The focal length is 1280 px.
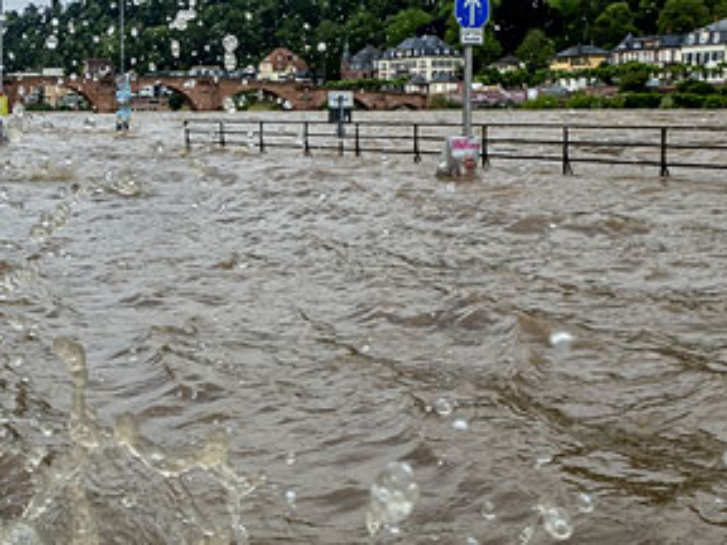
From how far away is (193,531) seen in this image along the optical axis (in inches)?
245

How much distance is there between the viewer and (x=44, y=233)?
2033 centimetres

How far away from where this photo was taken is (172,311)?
1241 cm

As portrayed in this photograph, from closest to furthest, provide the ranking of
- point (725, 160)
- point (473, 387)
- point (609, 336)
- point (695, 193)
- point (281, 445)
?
point (281, 445), point (473, 387), point (609, 336), point (695, 193), point (725, 160)

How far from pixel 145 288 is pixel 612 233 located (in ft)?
26.5

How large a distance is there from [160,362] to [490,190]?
1697 cm

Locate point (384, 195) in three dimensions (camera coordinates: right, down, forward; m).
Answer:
(0.43, -1.58, 26.36)

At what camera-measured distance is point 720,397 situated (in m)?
8.84

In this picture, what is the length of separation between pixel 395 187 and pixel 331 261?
11.7 m

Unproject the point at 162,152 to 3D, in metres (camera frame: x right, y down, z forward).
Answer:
(-7.45, -4.45, 47.23)

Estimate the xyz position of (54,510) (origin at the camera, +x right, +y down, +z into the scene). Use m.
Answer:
(-1.54, 1.19, 6.30)

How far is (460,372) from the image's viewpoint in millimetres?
9654

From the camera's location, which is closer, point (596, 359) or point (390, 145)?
point (596, 359)

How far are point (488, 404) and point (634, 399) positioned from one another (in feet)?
3.38

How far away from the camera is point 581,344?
35.4 feet

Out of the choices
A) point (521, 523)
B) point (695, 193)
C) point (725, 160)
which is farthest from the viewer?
point (725, 160)

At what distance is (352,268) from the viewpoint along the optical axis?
15639 mm

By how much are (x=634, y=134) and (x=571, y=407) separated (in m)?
44.0

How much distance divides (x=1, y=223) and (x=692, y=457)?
16406mm

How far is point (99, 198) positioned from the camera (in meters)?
27.7

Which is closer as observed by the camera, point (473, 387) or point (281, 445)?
point (281, 445)

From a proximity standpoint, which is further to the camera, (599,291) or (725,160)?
(725,160)

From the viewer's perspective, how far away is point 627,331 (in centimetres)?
1136
